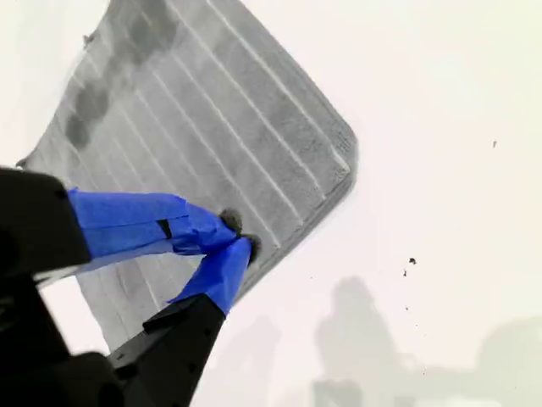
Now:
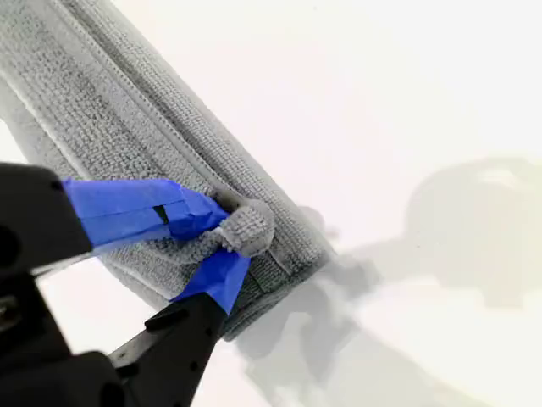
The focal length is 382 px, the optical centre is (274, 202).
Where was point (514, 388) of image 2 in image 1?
out of view
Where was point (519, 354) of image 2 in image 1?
out of view
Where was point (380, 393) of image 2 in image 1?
out of view
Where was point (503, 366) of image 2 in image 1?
out of view
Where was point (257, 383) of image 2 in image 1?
out of view
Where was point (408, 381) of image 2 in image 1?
out of view
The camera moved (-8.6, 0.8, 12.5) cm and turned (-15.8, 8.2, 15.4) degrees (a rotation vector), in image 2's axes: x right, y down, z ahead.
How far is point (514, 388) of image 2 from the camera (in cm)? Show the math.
Same point in image 1: out of view, so can't triangulate
Estimated depth ≈ 16.4 cm
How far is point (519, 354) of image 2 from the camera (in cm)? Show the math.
Same point in image 1: out of view, so can't triangulate
Estimated depth ≈ 16.1 cm
